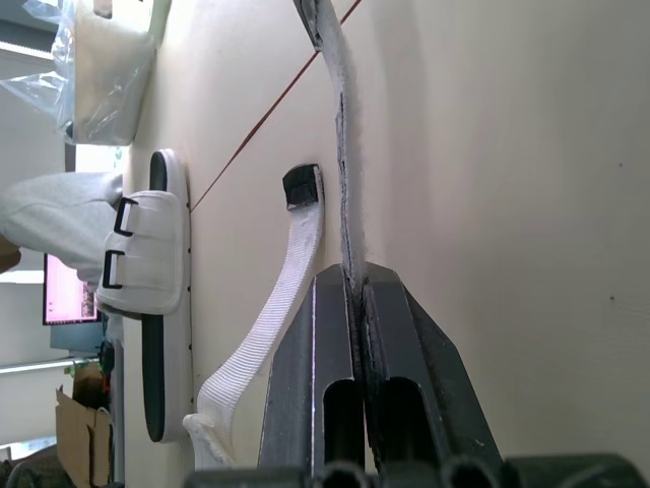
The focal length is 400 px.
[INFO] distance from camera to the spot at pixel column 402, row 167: 0.121 m
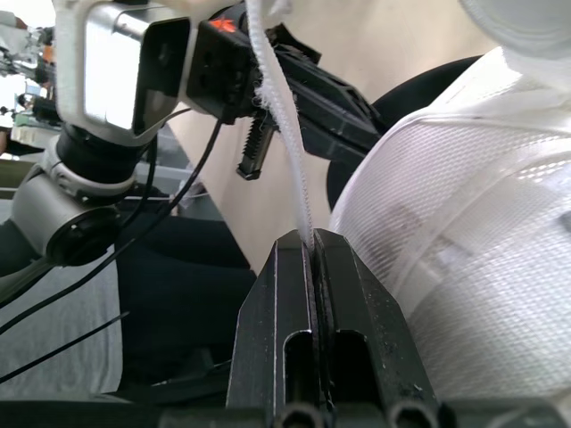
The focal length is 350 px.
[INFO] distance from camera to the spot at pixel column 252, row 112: 0.162 m
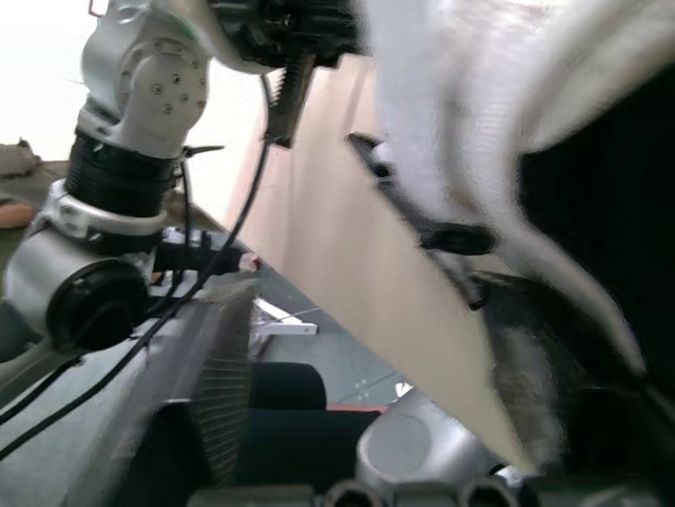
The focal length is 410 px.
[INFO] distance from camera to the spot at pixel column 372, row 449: 0.337 m
